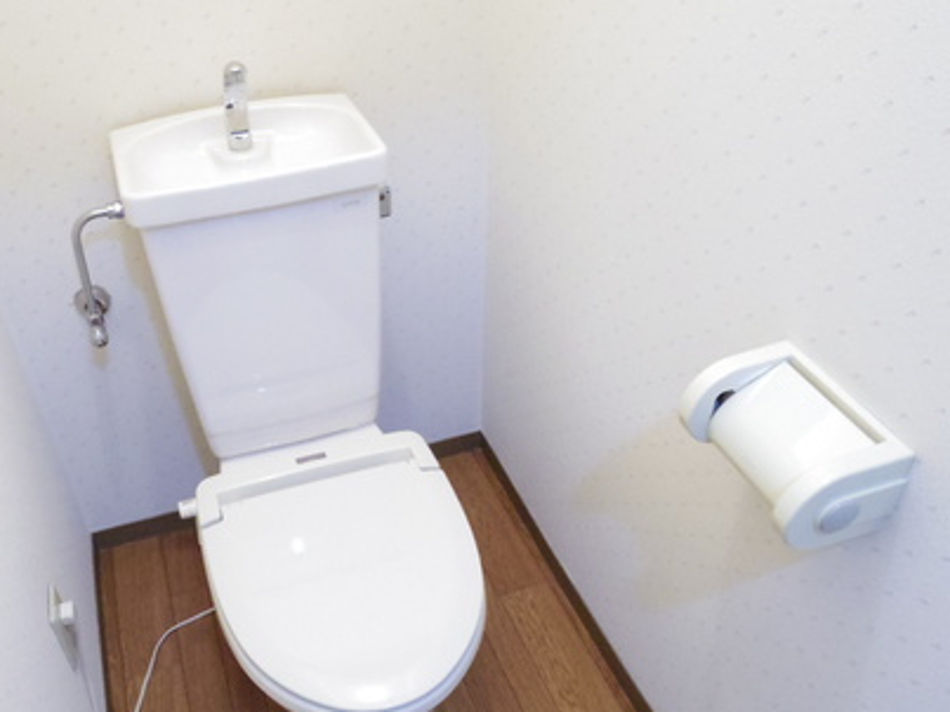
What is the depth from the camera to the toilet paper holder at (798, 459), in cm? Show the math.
Edge pixels: (714, 363), (880, 527)
Real span parallel to the image plane ≈ 21.4 cm
Apparent span = √((880 - 714)² + (527 - 363)²) = 233 px
Focal length ≈ 860 px
Depth = focal length · real span / apparent span = 860 · 21.4 / 233 = 79.0 cm
